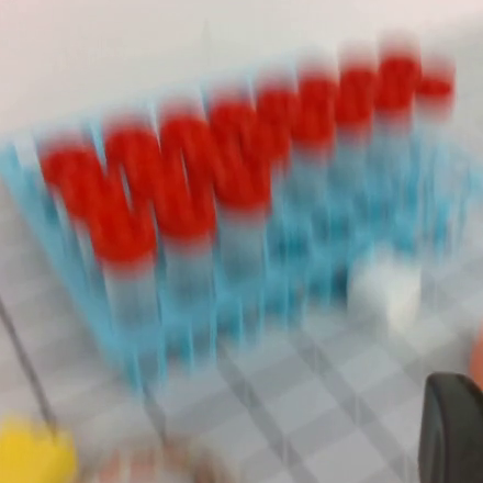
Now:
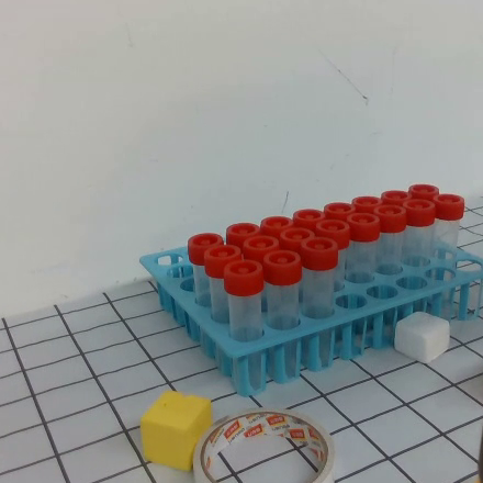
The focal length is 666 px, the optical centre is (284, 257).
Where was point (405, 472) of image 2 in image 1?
out of view
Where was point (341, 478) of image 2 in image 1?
out of view
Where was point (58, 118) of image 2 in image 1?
out of view
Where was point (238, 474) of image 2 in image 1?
out of view
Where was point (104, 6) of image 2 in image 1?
out of view
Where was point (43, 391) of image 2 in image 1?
out of view
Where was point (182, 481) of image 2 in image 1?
out of view
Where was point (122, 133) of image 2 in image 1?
out of view
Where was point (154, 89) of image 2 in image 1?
out of view
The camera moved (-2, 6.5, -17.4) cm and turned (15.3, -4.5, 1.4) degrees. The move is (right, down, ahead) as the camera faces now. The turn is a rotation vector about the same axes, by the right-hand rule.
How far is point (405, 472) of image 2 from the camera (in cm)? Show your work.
Match in image 1: out of view, so can't triangulate
Depth ≈ 45.1 cm
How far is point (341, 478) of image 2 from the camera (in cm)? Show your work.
Match in image 1: out of view, so can't triangulate
Depth ≈ 44.7 cm
